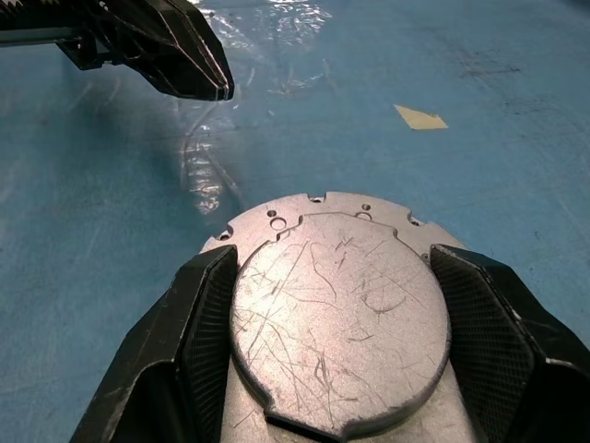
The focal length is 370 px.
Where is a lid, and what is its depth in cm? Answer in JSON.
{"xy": [341, 322], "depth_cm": 8.3}
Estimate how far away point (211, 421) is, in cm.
7.1
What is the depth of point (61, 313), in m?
0.138
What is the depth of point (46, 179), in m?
0.184
